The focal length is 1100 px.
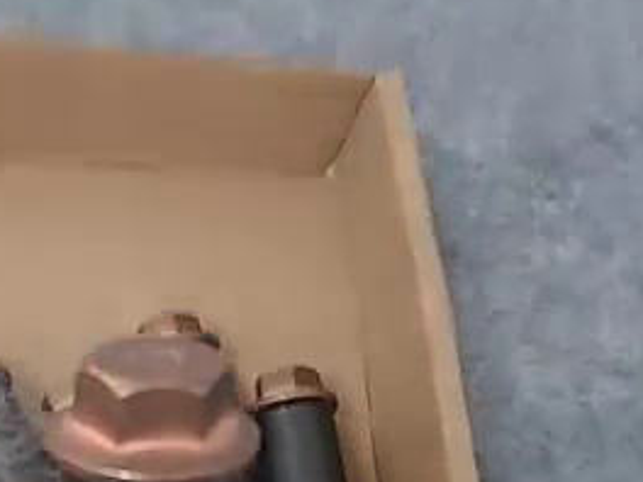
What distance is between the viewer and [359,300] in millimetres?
281

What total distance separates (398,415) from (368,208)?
58 millimetres

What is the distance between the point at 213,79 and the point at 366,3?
9.0cm

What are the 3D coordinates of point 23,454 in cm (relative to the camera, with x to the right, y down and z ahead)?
(-6.3, 4.5, 22.6)

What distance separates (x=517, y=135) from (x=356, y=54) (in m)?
0.055

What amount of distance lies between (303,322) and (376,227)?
31 mm

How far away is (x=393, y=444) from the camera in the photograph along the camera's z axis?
0.807ft

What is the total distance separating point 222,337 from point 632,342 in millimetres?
107

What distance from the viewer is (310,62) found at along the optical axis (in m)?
0.339

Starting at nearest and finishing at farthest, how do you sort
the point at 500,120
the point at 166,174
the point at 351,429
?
the point at 351,429, the point at 166,174, the point at 500,120

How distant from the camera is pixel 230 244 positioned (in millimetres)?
290

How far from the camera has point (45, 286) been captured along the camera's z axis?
0.892ft

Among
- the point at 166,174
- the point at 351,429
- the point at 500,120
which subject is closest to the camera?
the point at 351,429

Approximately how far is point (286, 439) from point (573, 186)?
128 millimetres

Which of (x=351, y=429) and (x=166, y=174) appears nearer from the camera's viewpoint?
(x=351, y=429)

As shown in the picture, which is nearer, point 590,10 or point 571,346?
point 571,346

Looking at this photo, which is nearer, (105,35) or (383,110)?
(383,110)

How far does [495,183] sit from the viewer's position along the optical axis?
320mm

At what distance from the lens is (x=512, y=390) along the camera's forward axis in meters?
0.277

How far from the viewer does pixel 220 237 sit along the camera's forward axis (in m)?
0.291

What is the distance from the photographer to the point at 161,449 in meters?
0.101

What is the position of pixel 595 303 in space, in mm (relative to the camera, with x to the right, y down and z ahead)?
(72, 17, 298)

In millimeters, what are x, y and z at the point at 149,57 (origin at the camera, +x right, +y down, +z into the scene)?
(-44, -47, 282)
